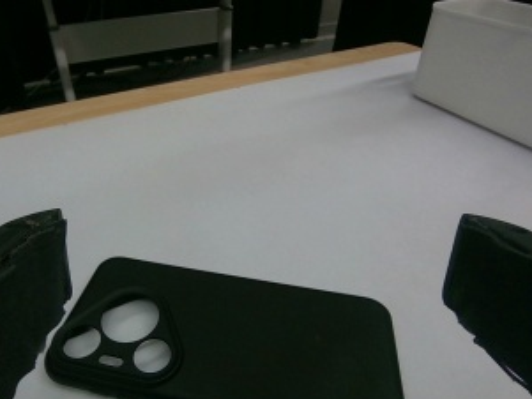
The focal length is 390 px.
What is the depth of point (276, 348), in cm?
18.4
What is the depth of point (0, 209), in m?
0.275
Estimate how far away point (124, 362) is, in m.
0.177
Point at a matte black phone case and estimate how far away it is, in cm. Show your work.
Pixel: (244, 345)
Edges: (68, 320), (399, 375)
Apparent size = sqrt((399 - 68)^2 + (375 - 320)^2) = 336 px
Real size: about 16.1 cm
Distance from the camera = focal length * real size / apparent size = 390 * 16.1 / 336 = 18.7 cm
